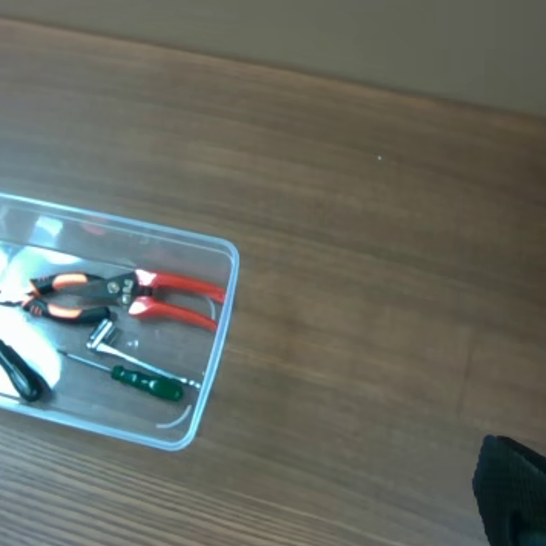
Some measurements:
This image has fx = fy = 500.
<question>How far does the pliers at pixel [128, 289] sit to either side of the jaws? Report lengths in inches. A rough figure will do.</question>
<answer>Estimate: 4 in to the left.</answer>
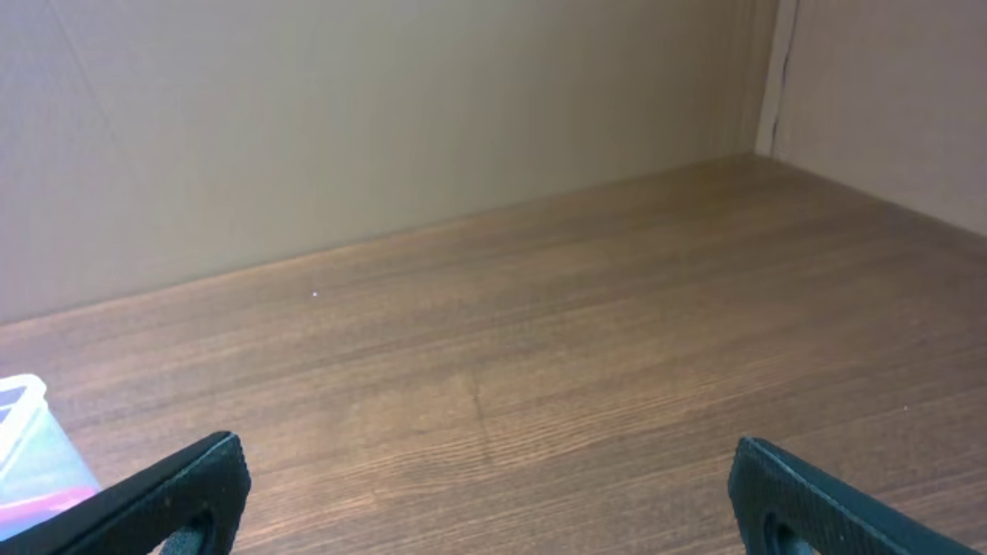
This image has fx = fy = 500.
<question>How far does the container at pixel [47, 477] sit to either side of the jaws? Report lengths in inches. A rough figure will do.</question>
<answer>Estimate: 10 in to the left.</answer>
